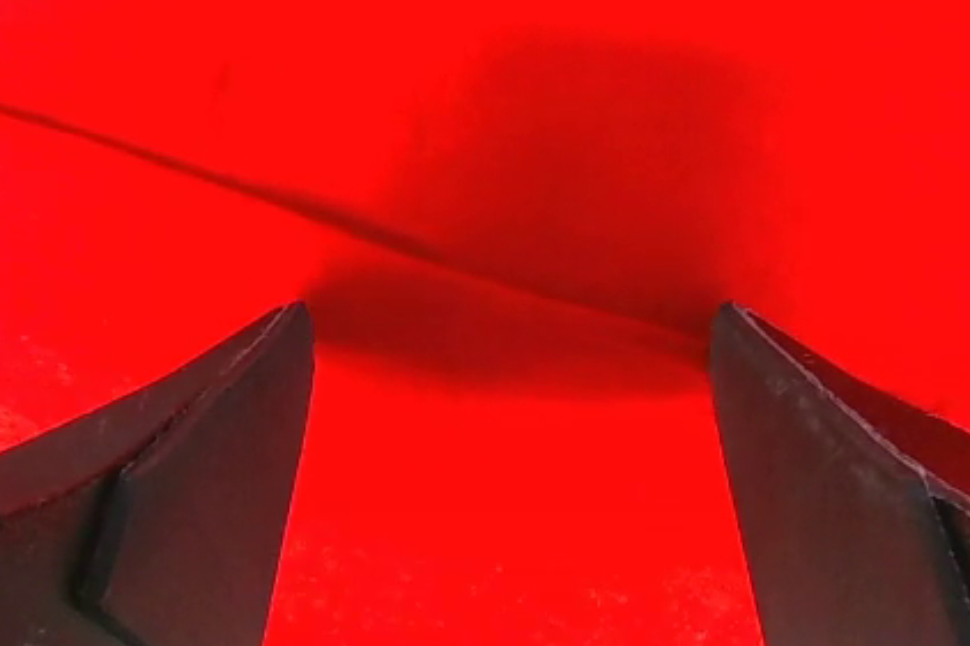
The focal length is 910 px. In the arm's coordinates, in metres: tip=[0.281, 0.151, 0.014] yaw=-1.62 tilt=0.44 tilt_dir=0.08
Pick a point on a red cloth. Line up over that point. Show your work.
Red cloth: pixel (536, 10)
Where the gripper would land: (510, 313)
Gap right in the image ≈ 0.003 m
Gap up in the image ≈ 0.052 m
Image right, in the arm's axes = (cos(yaw), sin(yaw)) = (cos(-1.62), sin(-1.62)) = (-0.049, -0.999)
Image up, in the arm's axes = (-sin(yaw), cos(yaw)) = (0.999, -0.049)
Move = gap right × image right + gap up × image up = 0.003 × (-0.049, -0.999) + 0.052 × (0.999, -0.049) = (0.052, -0.006) m
Goal = tip + move = (0.281, 0.151) + (0.052, -0.006) = (0.333, 0.145) m
Distance to move = √(0.052² + (-0.006)²) = 0.052 m
Already lined up (within 0.02 m)? 0.052 ≥ 0.02, so no
